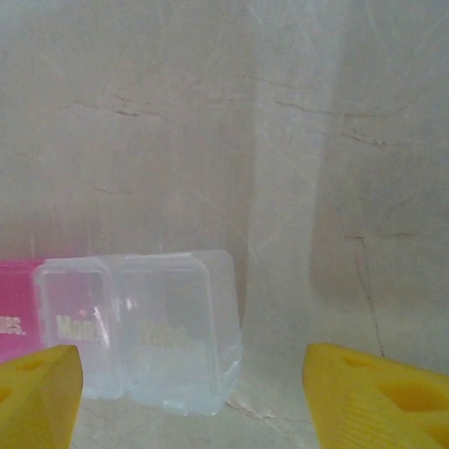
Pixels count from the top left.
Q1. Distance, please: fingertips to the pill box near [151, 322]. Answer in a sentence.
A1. Distance from the claw tips to the pill box near [151, 322] is estimated at 15 millimetres.

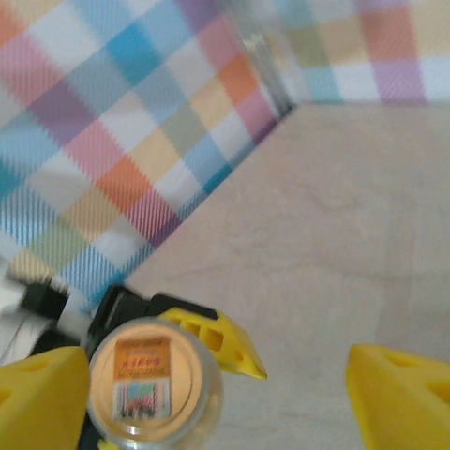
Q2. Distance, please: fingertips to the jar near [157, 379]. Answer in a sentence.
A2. Distance from the claw tips to the jar near [157, 379] is estimated at 33 millimetres.

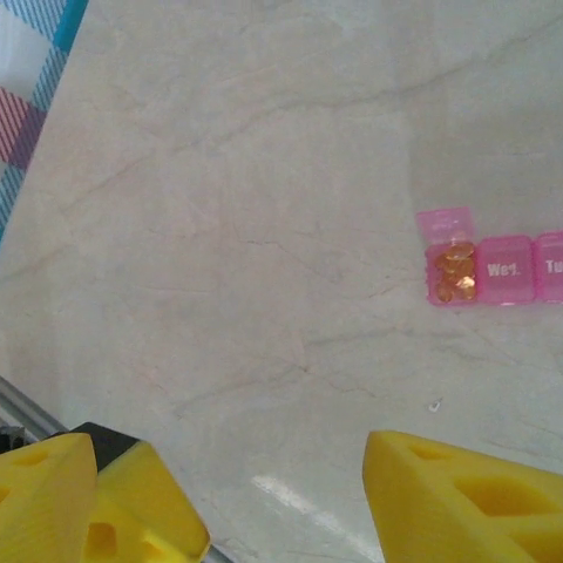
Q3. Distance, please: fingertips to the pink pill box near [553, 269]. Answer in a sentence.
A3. Distance from the claw tips to the pink pill box near [553, 269] is estimated at 243 millimetres.

